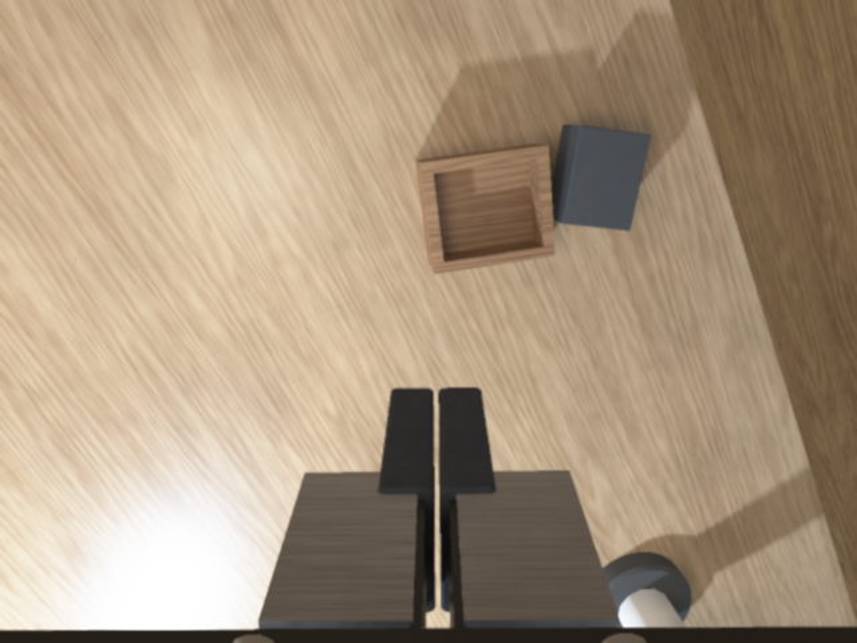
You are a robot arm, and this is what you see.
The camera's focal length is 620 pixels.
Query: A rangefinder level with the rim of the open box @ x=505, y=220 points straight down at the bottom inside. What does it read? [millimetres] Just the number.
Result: 24
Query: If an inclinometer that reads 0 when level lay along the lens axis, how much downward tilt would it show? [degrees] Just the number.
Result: 70
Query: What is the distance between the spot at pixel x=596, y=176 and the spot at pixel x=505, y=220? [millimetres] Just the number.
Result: 66
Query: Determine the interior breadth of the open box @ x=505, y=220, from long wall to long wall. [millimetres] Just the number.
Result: 57
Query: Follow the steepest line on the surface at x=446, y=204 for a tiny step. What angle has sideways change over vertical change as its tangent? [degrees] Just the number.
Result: 90
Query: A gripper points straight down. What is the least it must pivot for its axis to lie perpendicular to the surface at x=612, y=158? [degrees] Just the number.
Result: 0
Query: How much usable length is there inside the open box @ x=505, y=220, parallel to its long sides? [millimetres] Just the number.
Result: 67
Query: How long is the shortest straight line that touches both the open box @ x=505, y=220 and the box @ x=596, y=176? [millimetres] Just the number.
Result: 4
